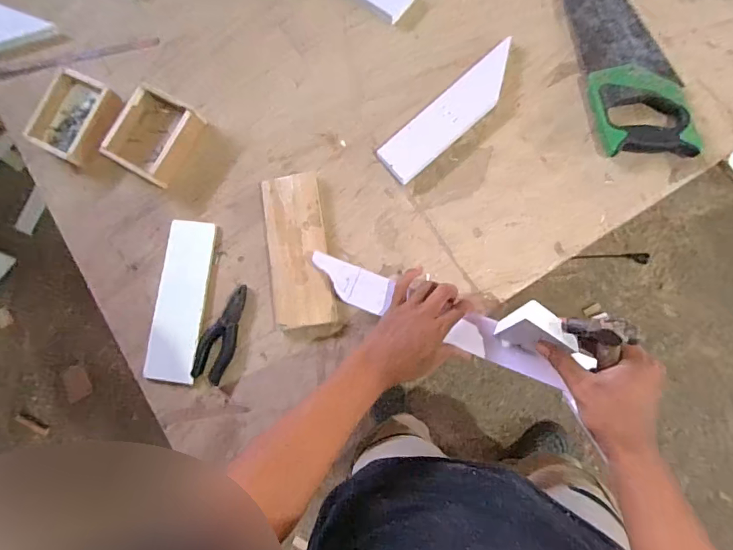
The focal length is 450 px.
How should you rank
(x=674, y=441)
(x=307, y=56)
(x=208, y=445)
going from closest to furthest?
1. (x=208, y=445)
2. (x=307, y=56)
3. (x=674, y=441)

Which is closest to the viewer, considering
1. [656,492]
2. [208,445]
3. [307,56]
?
[656,492]

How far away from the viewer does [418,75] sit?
2.211 feet

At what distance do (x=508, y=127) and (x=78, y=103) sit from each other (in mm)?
657

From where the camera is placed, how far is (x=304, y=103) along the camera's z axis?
703mm

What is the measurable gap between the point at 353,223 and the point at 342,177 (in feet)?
0.24

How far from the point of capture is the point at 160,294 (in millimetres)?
675

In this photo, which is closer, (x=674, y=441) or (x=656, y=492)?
(x=656, y=492)

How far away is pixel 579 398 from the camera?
1.429 ft

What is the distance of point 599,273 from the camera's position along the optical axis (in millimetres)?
1365

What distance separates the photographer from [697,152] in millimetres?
609

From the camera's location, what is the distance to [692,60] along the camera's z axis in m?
0.65

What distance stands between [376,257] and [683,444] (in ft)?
3.78

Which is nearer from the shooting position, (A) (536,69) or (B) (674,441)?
(A) (536,69)

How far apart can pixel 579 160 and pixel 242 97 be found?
20.22 inches

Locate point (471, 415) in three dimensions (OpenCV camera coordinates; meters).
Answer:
(0.306, 0.411, 1.332)

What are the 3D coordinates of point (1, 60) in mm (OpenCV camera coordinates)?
(-583, -341, 709)

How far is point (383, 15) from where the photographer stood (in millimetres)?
692

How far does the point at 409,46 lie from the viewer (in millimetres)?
683

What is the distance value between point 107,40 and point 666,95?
2.759 feet

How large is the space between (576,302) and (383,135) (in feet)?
3.10

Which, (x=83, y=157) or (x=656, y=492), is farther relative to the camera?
(x=83, y=157)

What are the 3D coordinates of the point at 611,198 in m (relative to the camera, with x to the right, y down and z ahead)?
(0.337, -0.106, 0.631)
